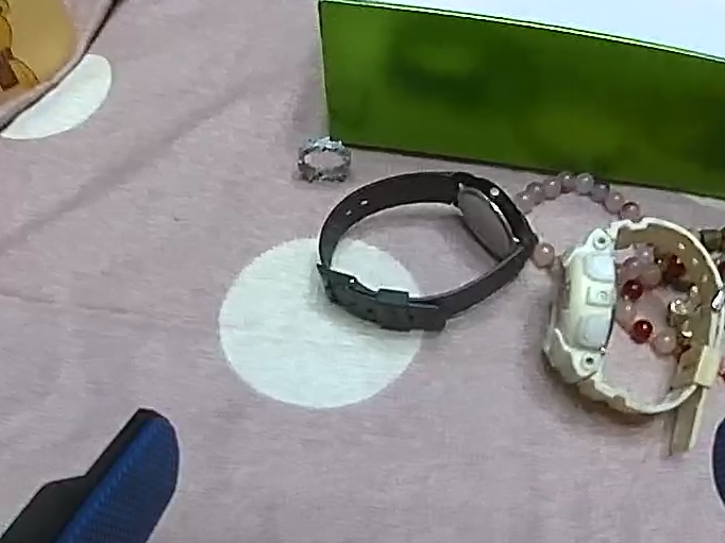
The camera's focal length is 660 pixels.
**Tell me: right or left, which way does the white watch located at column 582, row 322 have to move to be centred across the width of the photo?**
left

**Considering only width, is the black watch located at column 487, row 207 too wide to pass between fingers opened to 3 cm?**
yes

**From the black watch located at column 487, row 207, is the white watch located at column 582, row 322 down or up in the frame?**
down

